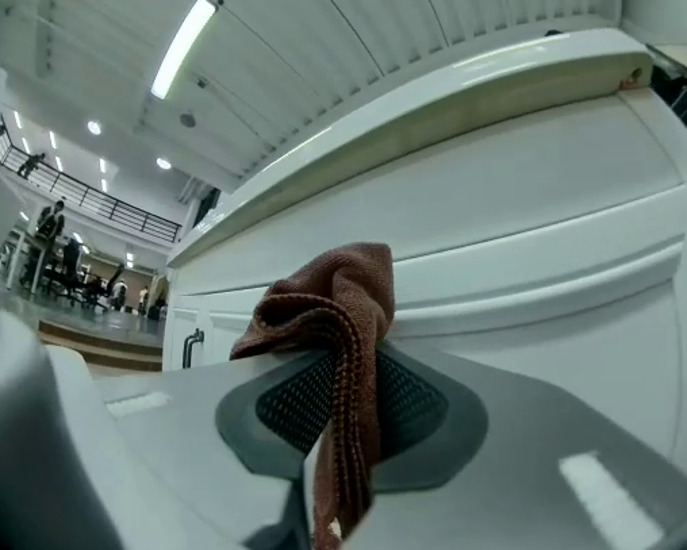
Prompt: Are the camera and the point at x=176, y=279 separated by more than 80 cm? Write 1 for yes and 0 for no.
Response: 0

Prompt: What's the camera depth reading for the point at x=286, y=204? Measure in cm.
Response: 23.9 cm

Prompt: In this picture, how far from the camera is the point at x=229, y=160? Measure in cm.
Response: 276.5 cm

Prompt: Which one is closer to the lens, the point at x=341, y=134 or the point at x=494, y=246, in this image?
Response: the point at x=494, y=246

